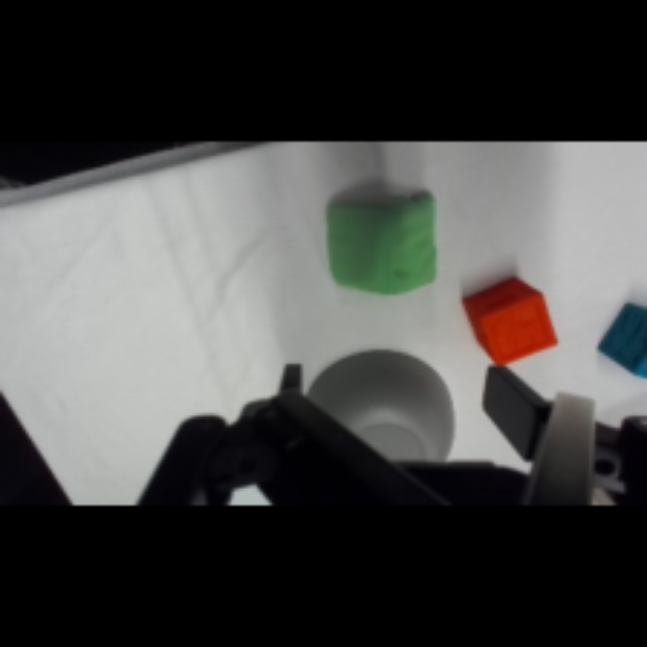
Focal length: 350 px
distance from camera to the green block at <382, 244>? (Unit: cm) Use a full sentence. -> From the lens, the green block at <382, 244> is about 30.9 cm away.
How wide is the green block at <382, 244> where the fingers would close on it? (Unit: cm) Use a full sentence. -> The breadth of the green block at <382, 244> is about 9.5 cm.
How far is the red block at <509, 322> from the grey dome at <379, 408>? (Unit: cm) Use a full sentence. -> The vector from the red block at <509, 322> to the grey dome has a length of 14.2 cm.
